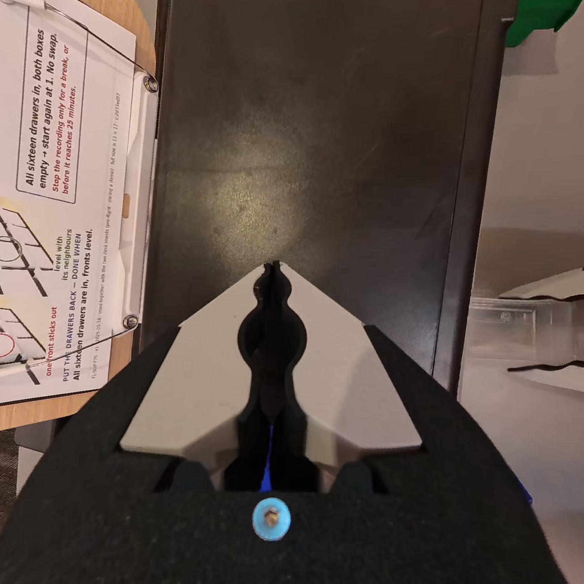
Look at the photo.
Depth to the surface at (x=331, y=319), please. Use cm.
10.0 centimeters
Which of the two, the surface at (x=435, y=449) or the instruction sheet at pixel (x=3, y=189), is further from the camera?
the instruction sheet at pixel (x=3, y=189)
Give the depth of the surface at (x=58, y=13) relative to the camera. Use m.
0.211 meters
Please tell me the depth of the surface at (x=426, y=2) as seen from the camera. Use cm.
14.6 centimeters
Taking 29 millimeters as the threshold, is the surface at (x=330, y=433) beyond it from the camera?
yes
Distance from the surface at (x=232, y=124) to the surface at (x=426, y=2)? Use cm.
10.0 centimeters
